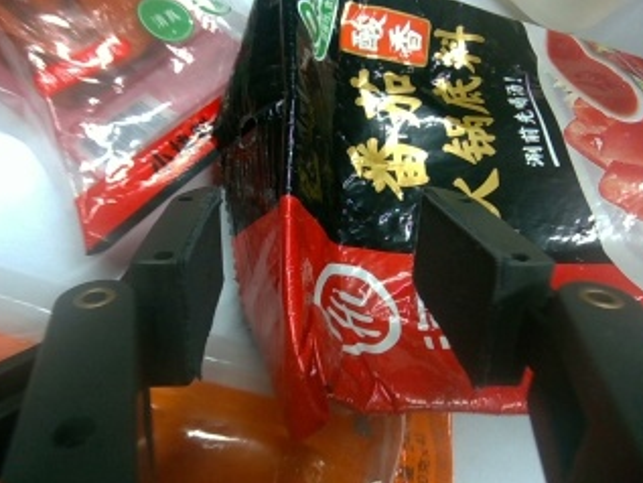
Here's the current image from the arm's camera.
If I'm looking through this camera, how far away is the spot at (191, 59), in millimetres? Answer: 138 millimetres
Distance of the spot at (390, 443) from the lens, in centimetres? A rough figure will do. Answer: 11 centimetres
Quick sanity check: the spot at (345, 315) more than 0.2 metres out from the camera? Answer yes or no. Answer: No
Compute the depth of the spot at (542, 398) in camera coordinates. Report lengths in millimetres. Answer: 69 millimetres
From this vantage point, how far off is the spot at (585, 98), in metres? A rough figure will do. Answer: 0.15 metres
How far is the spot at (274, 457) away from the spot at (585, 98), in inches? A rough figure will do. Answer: 6 inches
